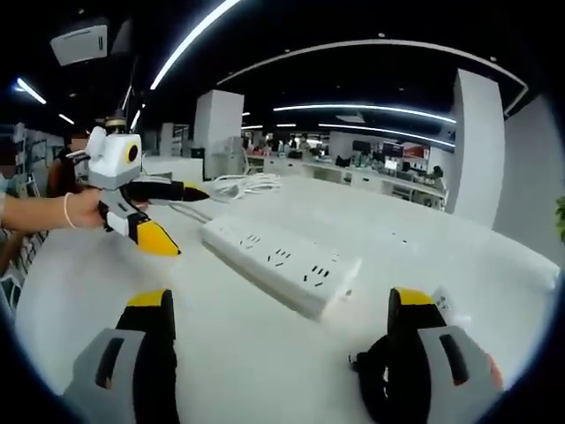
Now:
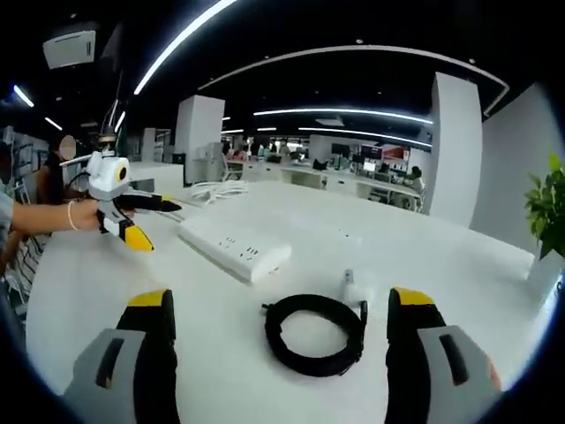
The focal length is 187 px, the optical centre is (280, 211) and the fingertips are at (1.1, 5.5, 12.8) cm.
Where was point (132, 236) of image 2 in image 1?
[148, 235]
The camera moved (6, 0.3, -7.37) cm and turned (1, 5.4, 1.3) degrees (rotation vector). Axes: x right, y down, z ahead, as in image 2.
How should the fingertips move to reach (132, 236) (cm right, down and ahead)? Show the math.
Same point in image 1: (148, 235)
Lens distortion: too large to triangulate
Depth by eye ≈ 20.4 cm
Right of the camera ≈ -21.2 cm
Down from the camera ≈ 3.5 cm
From the fingertips = (right, down, depth) - fingertips = (-21.2, 3.5, 20.4) - (1.1, 5.5, 12.8) = (-22.3, -2.0, 7.6) cm
Would the fingertips close on that exact spot? no
